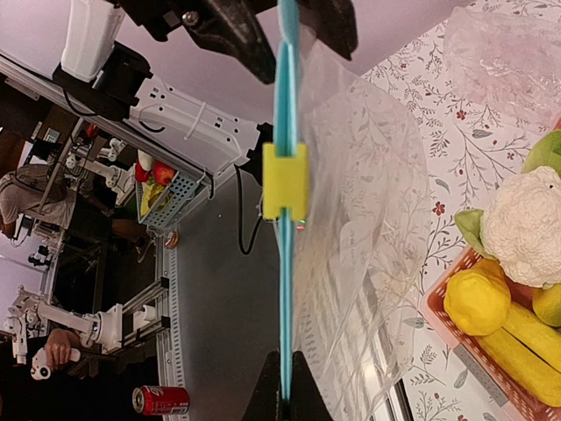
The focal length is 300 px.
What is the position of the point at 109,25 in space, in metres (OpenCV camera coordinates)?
(-0.175, -0.186, 0.229)

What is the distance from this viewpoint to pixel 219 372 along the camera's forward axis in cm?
52.0

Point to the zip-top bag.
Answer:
(359, 218)

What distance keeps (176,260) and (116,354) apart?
441 mm

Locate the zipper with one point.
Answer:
[285,289]

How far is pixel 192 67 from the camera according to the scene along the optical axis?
576 mm

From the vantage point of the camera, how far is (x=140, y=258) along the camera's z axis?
8.694 feet

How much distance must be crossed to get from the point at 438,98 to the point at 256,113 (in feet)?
1.395

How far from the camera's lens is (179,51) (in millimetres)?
540

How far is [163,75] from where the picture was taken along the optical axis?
57.4 cm

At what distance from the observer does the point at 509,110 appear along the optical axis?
34.5 cm

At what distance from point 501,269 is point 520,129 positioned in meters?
0.227

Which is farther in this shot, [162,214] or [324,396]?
[162,214]

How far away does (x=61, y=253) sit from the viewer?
2.697 metres

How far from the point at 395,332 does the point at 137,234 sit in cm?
295.5

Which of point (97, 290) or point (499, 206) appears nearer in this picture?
point (499, 206)

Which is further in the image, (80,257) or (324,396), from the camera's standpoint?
(80,257)

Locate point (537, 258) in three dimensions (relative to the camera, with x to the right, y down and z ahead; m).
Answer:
(0.209, 0.040, 0.179)

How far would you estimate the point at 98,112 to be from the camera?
0.343m
